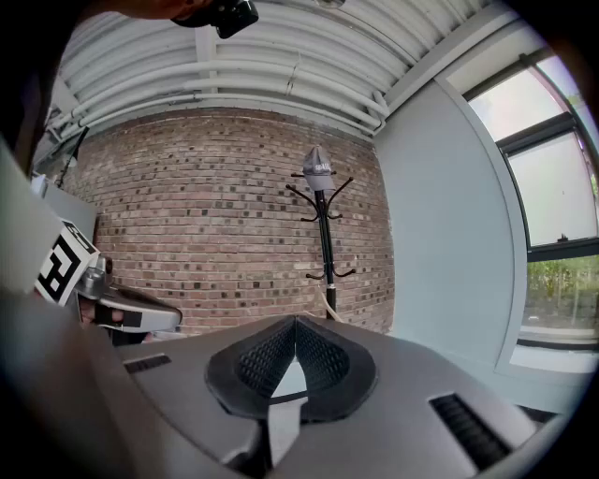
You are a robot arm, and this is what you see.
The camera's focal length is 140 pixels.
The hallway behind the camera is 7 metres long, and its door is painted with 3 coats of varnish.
Is the cap at column 318, row 168 nearer to the point the photo was taken from than the point at column 247, row 189?
yes
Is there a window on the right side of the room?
Yes, there is a window on the right.
Where along the depth axis is the stand at column 326, row 244, counting from the camera? Use a full sentence.
From the lens, the stand at column 326, row 244 is about 75.6 cm away.
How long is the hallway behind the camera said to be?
The hallway is said to be 7 metres long.
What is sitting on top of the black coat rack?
A grey cap is sitting on top of the coat rack.
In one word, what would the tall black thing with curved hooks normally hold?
Coats
